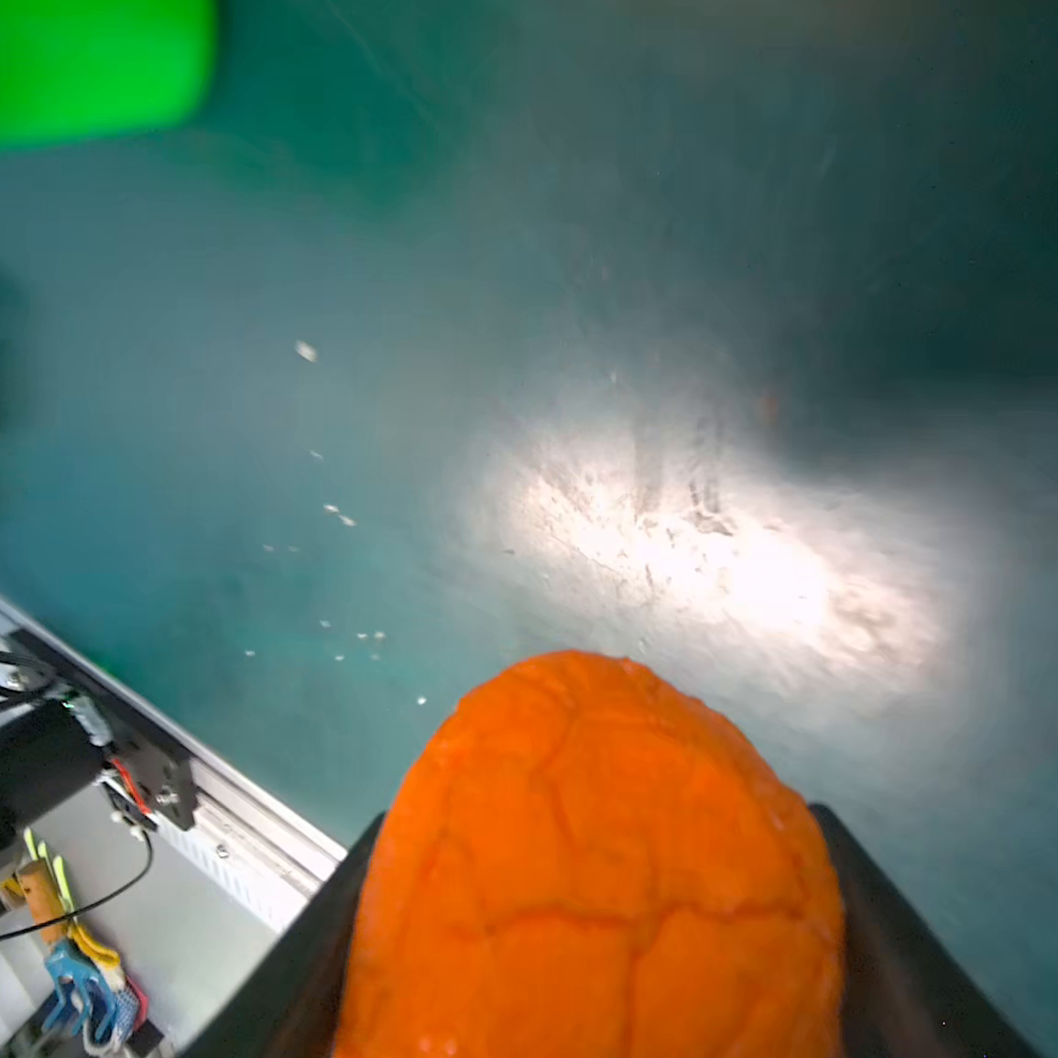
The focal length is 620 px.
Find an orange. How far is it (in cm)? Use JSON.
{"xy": [602, 912], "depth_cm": 6.2}
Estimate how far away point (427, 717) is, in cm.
27.0
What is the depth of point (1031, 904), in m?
0.170
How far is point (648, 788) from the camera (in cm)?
7.1
